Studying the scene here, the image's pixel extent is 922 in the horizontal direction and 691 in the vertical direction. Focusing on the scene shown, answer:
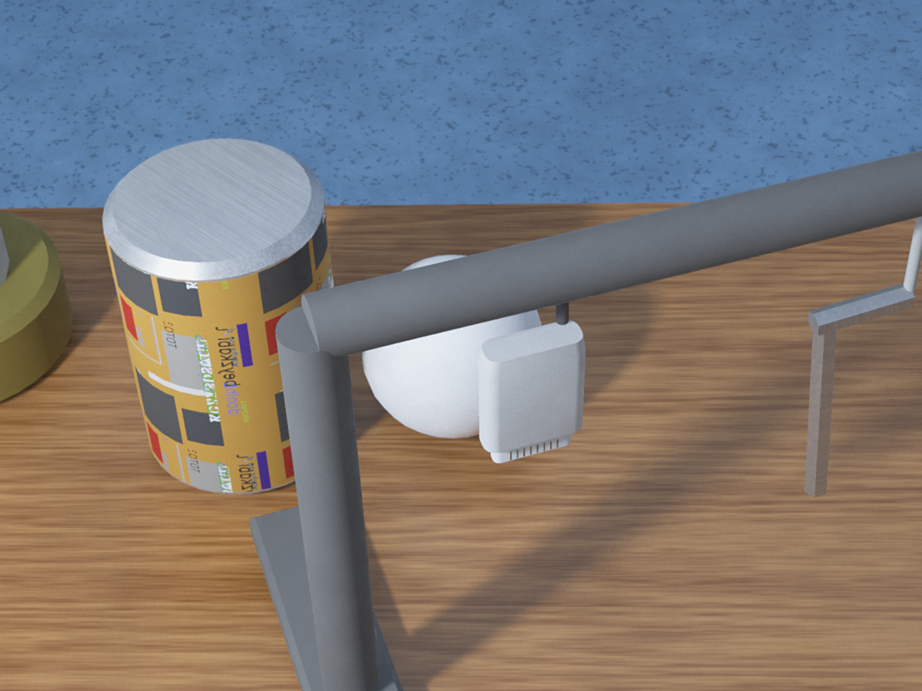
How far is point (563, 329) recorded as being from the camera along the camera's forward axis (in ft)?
1.61

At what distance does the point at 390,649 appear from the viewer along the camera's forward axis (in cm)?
59.3

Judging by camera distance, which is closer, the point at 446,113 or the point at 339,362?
the point at 339,362

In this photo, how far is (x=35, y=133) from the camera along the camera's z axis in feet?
6.40

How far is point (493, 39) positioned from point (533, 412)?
160.4 centimetres

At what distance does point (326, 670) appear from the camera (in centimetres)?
55.5

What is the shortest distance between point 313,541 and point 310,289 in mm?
115

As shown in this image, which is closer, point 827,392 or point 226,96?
point 827,392

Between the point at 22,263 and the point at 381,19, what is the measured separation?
145.3 cm

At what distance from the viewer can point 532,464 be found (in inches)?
25.69

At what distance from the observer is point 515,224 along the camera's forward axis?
753mm

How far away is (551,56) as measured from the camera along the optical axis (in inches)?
79.98

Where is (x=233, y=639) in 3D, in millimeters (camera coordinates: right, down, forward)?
(-76, 99, 598)

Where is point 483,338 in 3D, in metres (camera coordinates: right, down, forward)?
(0.008, -0.003, 0.619)

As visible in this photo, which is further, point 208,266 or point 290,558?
point 290,558

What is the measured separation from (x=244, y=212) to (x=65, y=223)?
0.652 ft

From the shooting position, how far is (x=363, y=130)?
1938mm
